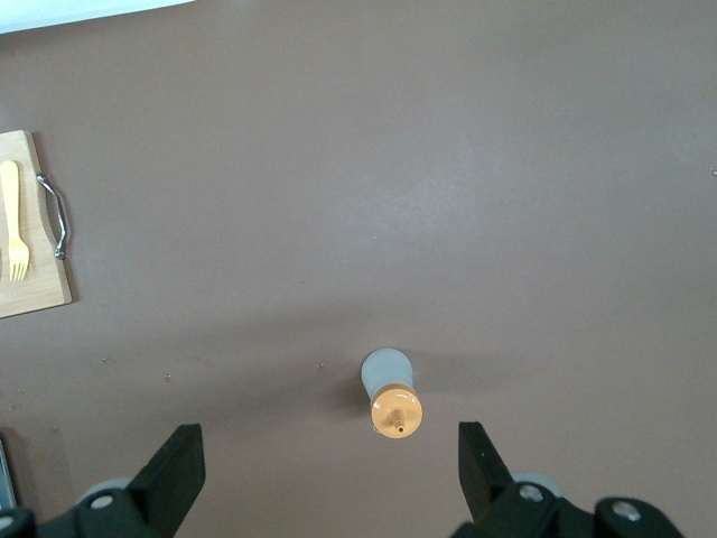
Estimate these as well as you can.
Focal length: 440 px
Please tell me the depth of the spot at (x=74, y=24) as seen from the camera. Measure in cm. The depth of the spot at (x=74, y=24) is 58.5 centimetres.
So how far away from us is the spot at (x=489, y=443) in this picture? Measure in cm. Measured from the camera, the spot at (x=489, y=443) is 12.9 centimetres away.
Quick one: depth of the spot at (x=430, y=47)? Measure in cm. The spot at (x=430, y=47) has a depth from the camera of 59.1 centimetres.
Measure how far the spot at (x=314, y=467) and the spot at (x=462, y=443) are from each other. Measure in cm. The 3D distance between the spot at (x=314, y=467) and the spot at (x=462, y=443) comes to 52.2 centimetres.
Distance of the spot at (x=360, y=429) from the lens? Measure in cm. Measured from the camera, the spot at (x=360, y=429) is 61.3 centimetres away.
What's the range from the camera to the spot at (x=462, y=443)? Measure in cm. The spot at (x=462, y=443) sits 15.3 centimetres from the camera.
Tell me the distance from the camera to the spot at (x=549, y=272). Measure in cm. The spot at (x=549, y=272) has a depth from the camera of 60.6 centimetres.
